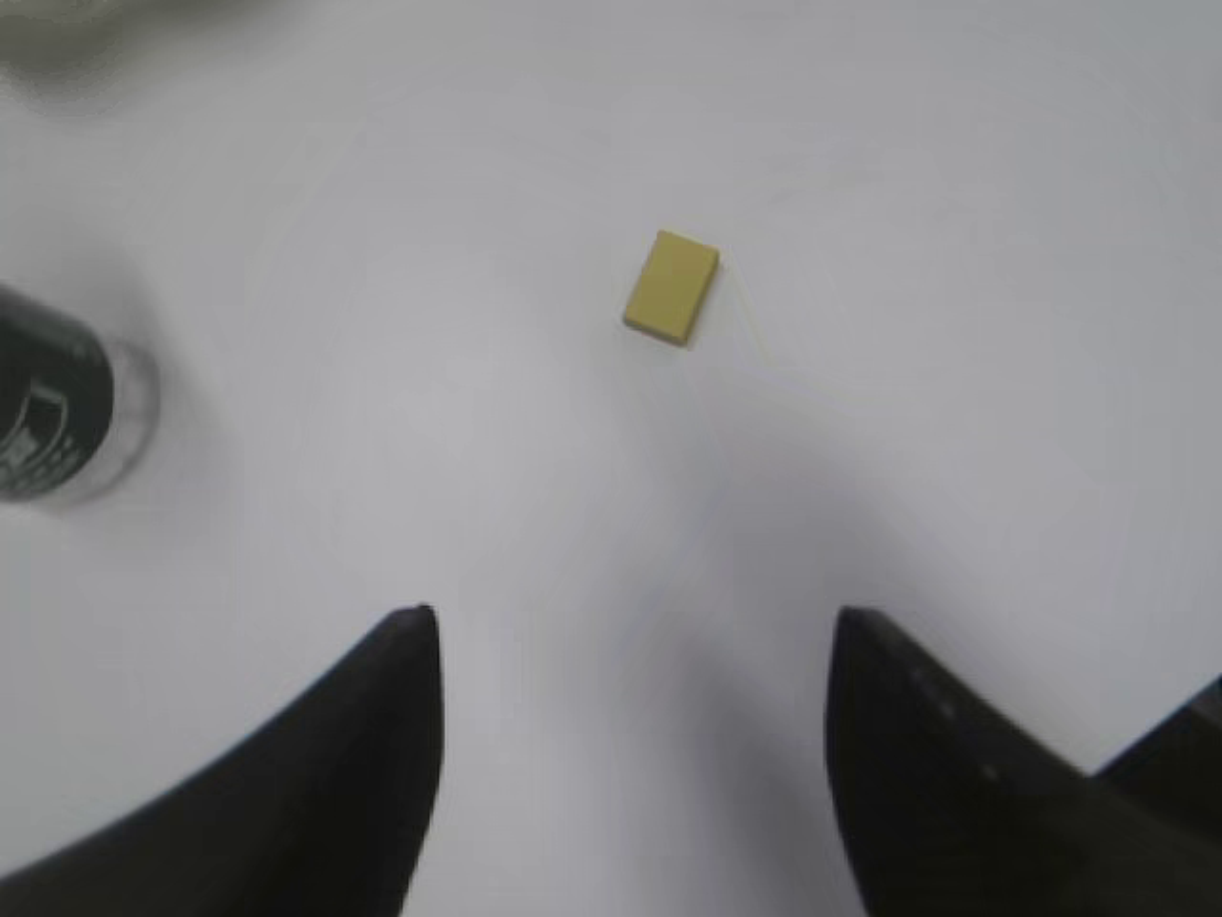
> From the camera's view, is the claim 'the eraser is not right of the bottle near (48, 394)' mistaken?
A. no
B. yes
B.
> If this photo is mirrored horizontally, which side of the eraser will the bottle near (48, 394) be on, left or right?
A. left
B. right
B.
